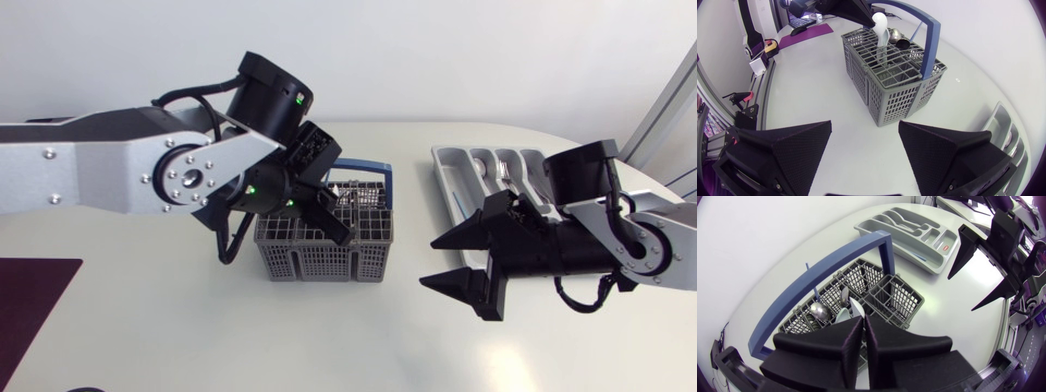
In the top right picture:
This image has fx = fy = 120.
The camera is separated from pixel (846, 35) by 29.4 cm.
The camera sees the white spoon located at (882, 33) at a depth of 19.2 cm.
Of the two, pixel (811, 27) and pixel (917, 168), the farther is pixel (811, 27).
The scene depth at pixel (783, 70) is 39.7 cm.
Measured point to point, the white spoon located at (882, 33) and pixel (811, 27) are 77.4 cm apart.
The camera is separated from pixel (845, 22) by 76.2 cm.
Pixel (887, 177) and pixel (921, 41) differ in depth, and the closer of them is pixel (887, 177).
A string stretched from pixel (917, 168) to pixel (846, 35) would measure 31.3 cm.
